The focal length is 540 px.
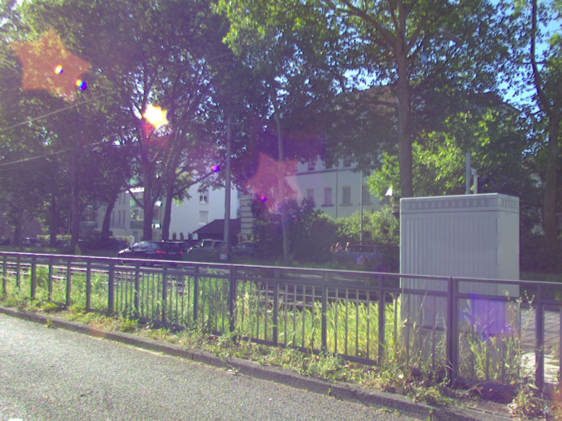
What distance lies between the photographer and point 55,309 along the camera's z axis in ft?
31.0

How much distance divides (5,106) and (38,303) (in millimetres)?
28013

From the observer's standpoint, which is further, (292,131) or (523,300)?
(292,131)

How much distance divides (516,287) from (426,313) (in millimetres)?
5948

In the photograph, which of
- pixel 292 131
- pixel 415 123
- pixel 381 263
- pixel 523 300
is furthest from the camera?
pixel 292 131

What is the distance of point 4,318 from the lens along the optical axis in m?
9.62

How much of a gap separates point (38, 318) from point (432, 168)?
3761 centimetres

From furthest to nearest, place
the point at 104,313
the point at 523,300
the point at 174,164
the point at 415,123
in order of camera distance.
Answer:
1. the point at 174,164
2. the point at 415,123
3. the point at 104,313
4. the point at 523,300

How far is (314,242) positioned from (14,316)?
22.8m

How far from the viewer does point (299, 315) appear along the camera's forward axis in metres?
11.2

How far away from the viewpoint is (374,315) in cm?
1013

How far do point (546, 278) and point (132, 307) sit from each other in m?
6.41

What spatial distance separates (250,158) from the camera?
3714 cm

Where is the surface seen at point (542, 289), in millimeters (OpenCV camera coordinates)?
(1932, 568, 3866)

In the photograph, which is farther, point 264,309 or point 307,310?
point 307,310

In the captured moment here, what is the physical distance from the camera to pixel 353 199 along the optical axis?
50.4 meters

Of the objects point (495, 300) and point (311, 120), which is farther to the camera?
point (311, 120)

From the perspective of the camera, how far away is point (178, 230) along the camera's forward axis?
72.5 metres

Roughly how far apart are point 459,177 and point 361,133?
47.4ft

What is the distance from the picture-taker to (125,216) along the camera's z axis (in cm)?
7804

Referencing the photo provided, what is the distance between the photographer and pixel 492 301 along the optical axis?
178 inches

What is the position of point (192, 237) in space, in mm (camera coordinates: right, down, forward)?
(-11791, 3531, 74037)

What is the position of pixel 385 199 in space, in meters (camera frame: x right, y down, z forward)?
(8.63, -0.88, 43.96)
